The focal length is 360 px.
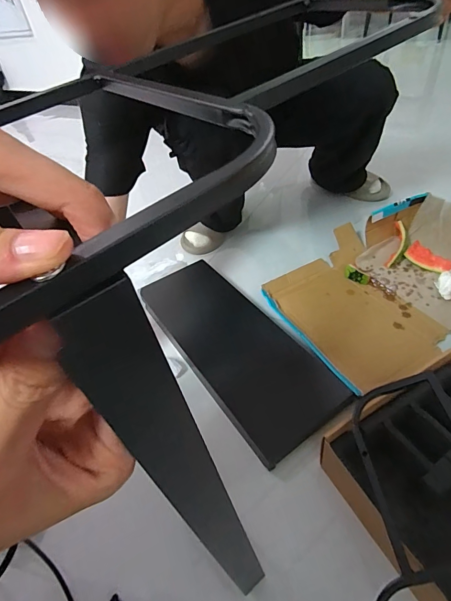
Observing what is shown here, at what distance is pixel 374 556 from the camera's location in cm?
43.8

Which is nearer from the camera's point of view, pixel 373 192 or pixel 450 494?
pixel 450 494

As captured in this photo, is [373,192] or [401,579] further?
[373,192]

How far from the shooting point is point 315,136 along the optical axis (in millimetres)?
801

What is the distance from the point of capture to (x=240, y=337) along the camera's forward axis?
68.9 centimetres

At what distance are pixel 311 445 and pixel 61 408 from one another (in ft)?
1.480

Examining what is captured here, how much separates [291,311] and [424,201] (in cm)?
44.5

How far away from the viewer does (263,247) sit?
3.025ft

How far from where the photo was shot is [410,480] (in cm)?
48.2

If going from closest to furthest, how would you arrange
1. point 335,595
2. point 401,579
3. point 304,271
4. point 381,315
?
point 401,579 → point 335,595 → point 381,315 → point 304,271

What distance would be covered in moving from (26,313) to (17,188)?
0.041 meters

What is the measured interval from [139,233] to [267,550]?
0.489 metres

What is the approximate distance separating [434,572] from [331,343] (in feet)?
1.238

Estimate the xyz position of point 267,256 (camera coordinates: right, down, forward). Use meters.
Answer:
(0.106, -0.111, 0.900)

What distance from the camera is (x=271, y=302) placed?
29.94 inches

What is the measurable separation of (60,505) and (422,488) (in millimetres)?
484

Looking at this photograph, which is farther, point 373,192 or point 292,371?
point 373,192

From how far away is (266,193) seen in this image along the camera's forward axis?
1216mm

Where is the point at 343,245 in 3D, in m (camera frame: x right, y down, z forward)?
(0.285, -0.134, 0.851)

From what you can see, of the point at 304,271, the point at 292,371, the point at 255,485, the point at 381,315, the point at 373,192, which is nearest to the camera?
the point at 255,485

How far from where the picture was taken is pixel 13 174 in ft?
0.365

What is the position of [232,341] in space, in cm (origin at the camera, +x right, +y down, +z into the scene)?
(1.5, 7.5, 68.7)

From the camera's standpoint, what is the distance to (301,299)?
76.8 centimetres
